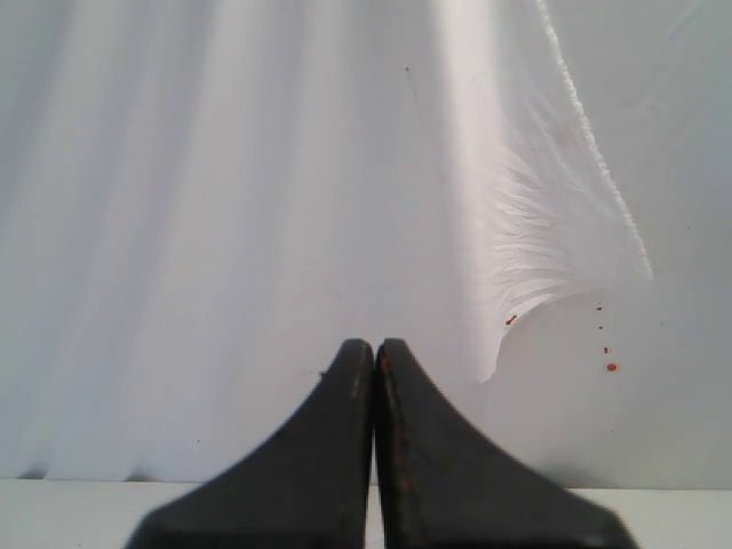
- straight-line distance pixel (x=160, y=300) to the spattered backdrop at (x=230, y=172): 202mm.
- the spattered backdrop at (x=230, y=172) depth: 631mm.
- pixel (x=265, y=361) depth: 693mm.
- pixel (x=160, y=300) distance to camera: 713mm.
